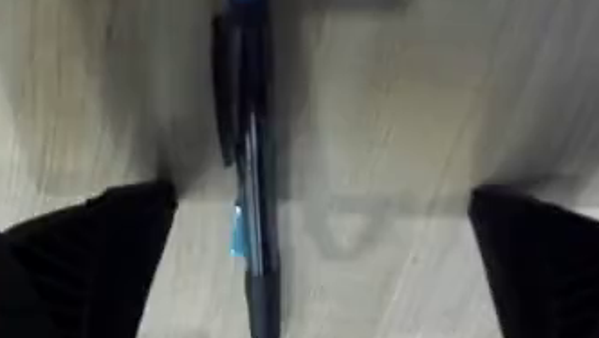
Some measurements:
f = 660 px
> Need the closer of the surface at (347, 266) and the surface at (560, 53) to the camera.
the surface at (560, 53)
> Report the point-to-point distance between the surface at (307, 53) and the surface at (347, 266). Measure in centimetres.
8.0 cm
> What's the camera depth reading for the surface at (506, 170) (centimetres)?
19.8 cm
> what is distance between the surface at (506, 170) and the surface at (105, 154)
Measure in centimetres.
12.1 cm
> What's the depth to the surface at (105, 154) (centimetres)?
20.0 cm
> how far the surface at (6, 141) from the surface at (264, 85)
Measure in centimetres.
8.2 cm
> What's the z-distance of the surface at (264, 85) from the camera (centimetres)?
17.7 cm
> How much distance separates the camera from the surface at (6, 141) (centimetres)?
19.8 cm
